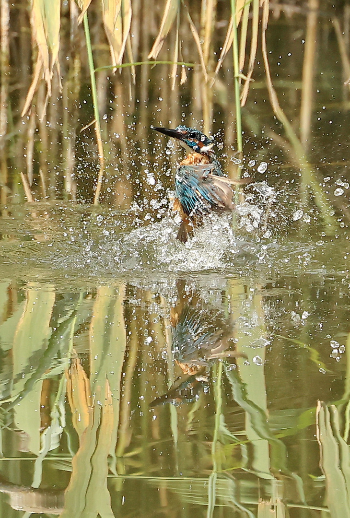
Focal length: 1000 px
Comparing pixel (306,155) with the kingfisher, the object at greater depth is pixel (306,155).
Checking pixel (161,154) against the broken reed leaf near (145,63), the farther from the camera turns out to be pixel (161,154).
The depth of the reed stem near (96,110) is 0.965 m.
The camera sees pixel (348,333) at a depth of 0.714 m.
